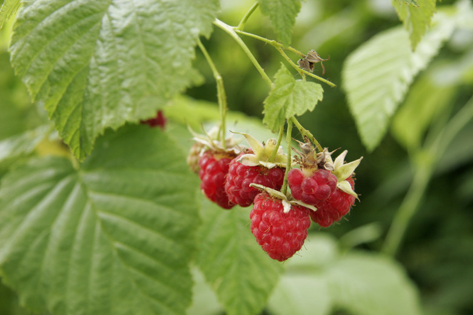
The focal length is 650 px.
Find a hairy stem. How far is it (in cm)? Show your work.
Pixel: (219, 92)
Edge pixels: (199, 39), (225, 148)
Span in the image = √((225 − 199)² + (148 − 39)²) = 112 px
Actual span ≈ 3.5 cm
Depth = focal length × actual span ÷ span in the image = 650 × 3.5 ÷ 112 = 20.3 cm
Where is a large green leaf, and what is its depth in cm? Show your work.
Pixel: (387, 76)
Edge pixels: (355, 120), (438, 14)
Span in the image = √((438 − 355)² + (120 − 14)²) = 135 px
Actual span ≈ 5.9 cm
Depth = focal length × actual span ÷ span in the image = 650 × 5.9 ÷ 135 = 28.4 cm
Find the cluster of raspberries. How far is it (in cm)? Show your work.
Pixel: (269, 176)
Edge pixels: (189, 164), (349, 210)
Span in the image = √((349 − 189)² + (210 − 164)²) = 166 px
Actual span ≈ 4.7 cm
Depth = focal length × actual span ÷ span in the image = 650 × 4.7 ÷ 166 = 18.4 cm
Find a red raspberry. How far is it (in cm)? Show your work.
Pixel: (278, 226)
Edge pixels: (255, 197), (297, 251)
Span in the image = √((297 − 255)² + (251 − 197)²) = 68 px
Actual span ≈ 1.9 cm
Depth = focal length × actual span ÷ span in the image = 650 × 1.9 ÷ 68 = 18.2 cm
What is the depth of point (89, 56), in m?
0.176
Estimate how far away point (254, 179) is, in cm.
18.5
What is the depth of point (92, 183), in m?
0.238
